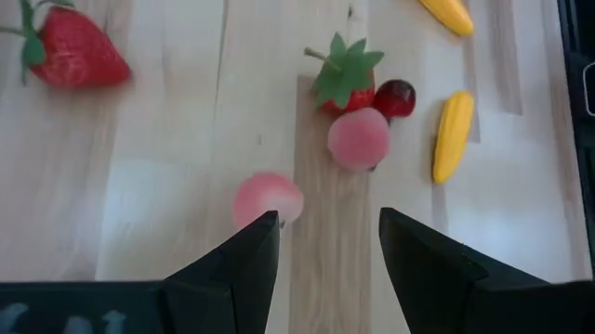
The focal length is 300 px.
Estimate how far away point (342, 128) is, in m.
0.155
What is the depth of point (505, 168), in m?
0.210
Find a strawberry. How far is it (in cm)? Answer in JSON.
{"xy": [344, 83], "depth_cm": 14.9}
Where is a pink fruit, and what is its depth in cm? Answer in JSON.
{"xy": [358, 134], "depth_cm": 15.3}
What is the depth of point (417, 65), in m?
0.200
